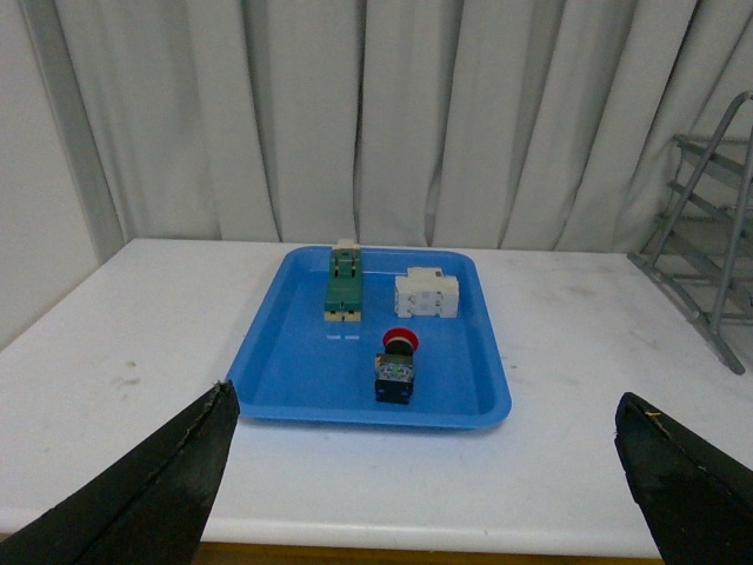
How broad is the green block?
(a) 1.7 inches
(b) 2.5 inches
a

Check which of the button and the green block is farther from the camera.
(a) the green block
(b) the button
a

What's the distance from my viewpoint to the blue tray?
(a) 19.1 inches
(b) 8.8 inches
a

